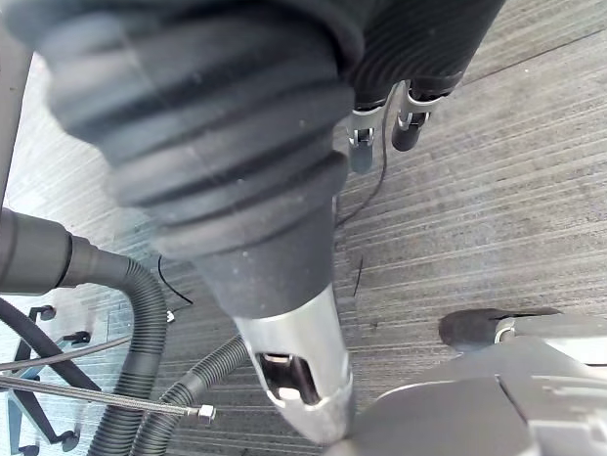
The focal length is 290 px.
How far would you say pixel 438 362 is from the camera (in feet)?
1.696

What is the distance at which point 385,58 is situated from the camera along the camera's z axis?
75 millimetres

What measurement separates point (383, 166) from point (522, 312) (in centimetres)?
37.4

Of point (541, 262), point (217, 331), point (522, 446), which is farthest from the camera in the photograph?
point (217, 331)

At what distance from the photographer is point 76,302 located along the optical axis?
1.071 metres

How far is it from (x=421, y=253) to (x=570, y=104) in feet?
1.210

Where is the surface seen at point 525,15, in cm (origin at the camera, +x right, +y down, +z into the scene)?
(45.3, -43.4, 61.3)

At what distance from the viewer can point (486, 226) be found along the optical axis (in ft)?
1.773

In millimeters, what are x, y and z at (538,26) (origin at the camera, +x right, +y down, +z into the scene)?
(466, -399, 595)

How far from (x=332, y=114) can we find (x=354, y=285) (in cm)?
60.4

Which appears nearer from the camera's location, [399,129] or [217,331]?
[399,129]

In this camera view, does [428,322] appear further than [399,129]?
Yes

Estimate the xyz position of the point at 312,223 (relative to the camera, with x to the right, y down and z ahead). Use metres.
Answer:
(0.001, -0.001, 0.041)

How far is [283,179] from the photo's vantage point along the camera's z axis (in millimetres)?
38

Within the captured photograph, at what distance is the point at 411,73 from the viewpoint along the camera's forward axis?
0.084 meters

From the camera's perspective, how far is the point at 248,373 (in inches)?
26.97

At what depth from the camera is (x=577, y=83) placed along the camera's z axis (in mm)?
537

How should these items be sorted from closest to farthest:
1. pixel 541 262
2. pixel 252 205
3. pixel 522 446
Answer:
pixel 252 205, pixel 522 446, pixel 541 262

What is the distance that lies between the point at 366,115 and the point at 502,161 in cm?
55.0

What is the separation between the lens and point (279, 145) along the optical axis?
36 mm

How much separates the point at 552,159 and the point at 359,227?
0.358 m

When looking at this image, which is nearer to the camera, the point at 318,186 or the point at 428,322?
the point at 318,186

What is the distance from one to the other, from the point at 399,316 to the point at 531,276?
0.743ft
